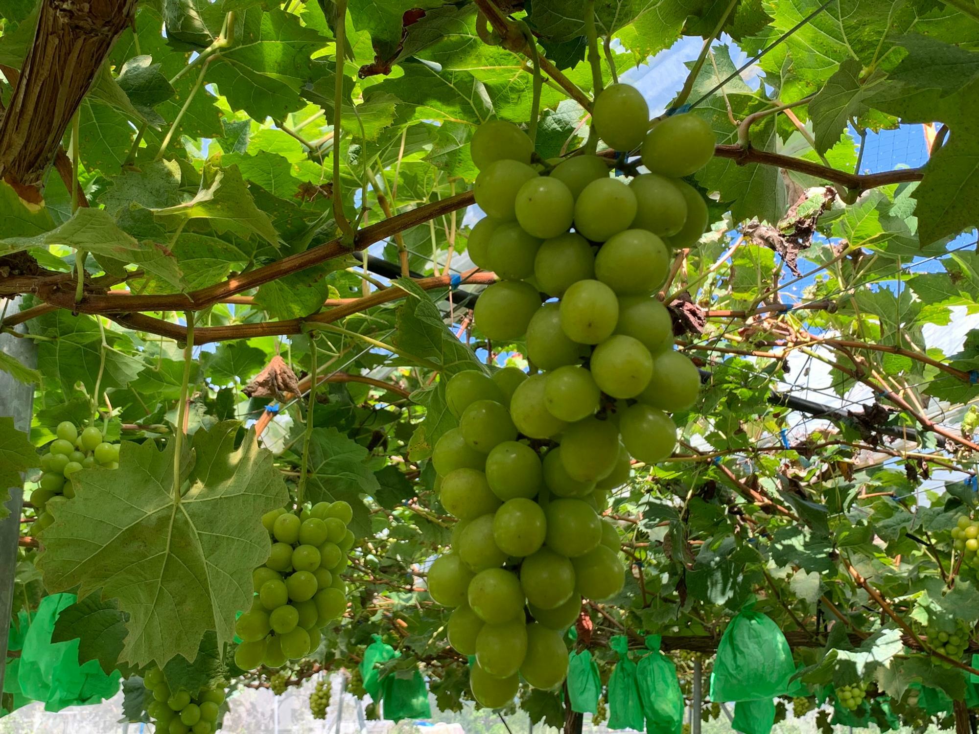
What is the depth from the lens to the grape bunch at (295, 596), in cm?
119.1
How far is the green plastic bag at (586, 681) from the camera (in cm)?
453.9
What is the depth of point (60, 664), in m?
2.12
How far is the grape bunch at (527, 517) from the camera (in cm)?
61.9
